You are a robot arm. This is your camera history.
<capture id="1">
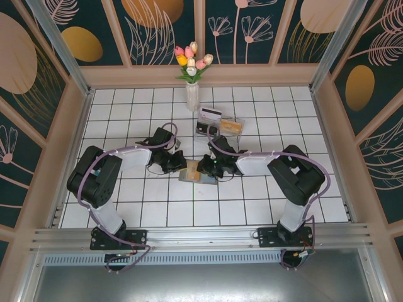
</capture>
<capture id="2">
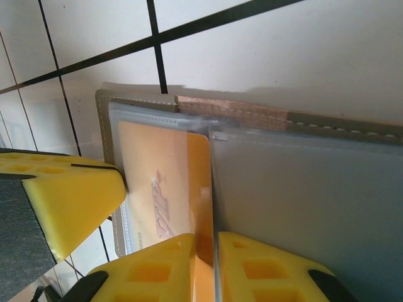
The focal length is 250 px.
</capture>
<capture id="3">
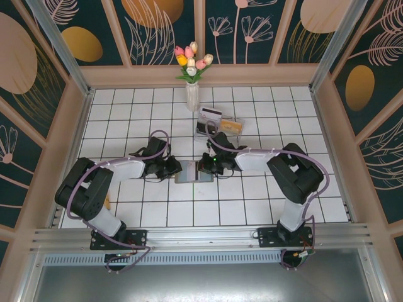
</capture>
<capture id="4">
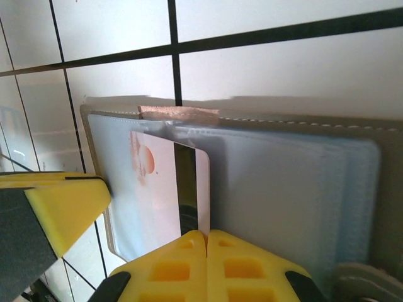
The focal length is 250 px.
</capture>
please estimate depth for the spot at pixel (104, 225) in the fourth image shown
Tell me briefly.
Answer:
179 millimeters from the camera.
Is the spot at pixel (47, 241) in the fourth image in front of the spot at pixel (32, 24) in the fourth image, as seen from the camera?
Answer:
yes
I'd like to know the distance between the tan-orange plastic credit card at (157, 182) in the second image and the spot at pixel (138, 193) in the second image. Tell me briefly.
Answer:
Roughly 19 millimeters in a straight line.
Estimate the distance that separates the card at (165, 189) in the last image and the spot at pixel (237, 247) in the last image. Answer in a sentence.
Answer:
It's about 46 millimeters.
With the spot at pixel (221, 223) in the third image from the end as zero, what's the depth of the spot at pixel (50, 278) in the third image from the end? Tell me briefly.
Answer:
by 304 millimeters
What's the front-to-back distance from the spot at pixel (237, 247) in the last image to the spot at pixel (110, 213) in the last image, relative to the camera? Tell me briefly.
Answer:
About 86 millimeters further away.
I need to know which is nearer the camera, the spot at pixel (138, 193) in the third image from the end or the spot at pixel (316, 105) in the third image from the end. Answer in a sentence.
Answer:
The spot at pixel (316, 105) in the third image from the end is nearer.
